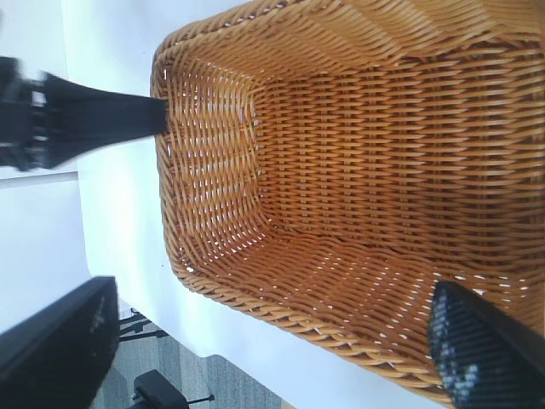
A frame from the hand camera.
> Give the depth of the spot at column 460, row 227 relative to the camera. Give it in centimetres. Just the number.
24.8
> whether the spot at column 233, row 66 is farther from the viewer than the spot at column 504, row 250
Yes
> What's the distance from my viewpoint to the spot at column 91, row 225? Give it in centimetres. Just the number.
74.6
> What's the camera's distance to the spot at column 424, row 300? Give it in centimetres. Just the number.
23.3
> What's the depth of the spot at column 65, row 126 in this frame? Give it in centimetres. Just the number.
24.1
